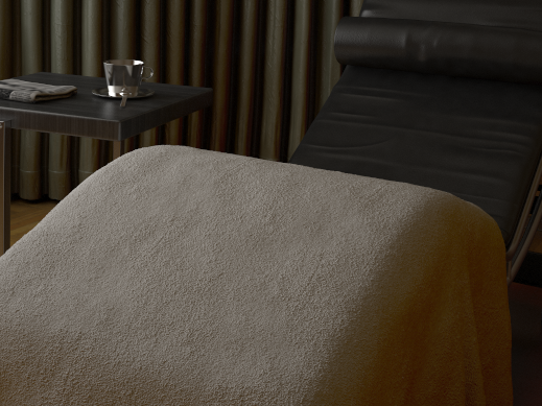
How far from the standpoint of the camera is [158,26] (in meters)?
3.03

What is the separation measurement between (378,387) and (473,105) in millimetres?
1190

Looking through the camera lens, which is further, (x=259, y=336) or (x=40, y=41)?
(x=40, y=41)

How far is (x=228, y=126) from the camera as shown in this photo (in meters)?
3.38

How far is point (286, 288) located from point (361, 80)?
125 centimetres

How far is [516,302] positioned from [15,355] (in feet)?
5.01

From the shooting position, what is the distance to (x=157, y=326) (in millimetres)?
1262

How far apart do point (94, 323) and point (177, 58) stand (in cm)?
193

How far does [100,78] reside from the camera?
94.9 inches

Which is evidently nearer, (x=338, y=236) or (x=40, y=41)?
(x=338, y=236)

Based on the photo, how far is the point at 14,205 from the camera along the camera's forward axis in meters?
3.07

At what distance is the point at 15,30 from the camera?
2.98 metres

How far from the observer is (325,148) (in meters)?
2.27

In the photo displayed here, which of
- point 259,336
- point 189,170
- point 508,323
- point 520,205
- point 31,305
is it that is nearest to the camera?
point 259,336

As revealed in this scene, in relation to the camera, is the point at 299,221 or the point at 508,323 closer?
the point at 299,221

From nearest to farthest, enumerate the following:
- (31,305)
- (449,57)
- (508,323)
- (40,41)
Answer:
(31,305)
(508,323)
(449,57)
(40,41)

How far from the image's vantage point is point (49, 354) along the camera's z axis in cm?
127

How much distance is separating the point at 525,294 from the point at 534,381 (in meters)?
0.51

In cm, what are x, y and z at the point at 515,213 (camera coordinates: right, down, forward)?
(52, 2, 201)

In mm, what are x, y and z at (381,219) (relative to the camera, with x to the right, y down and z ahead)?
(162, 22, 1386)

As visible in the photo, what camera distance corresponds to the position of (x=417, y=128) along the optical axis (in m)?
2.26

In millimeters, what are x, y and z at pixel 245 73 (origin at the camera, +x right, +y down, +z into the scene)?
(-88, -457, 3258)

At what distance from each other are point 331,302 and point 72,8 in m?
1.98
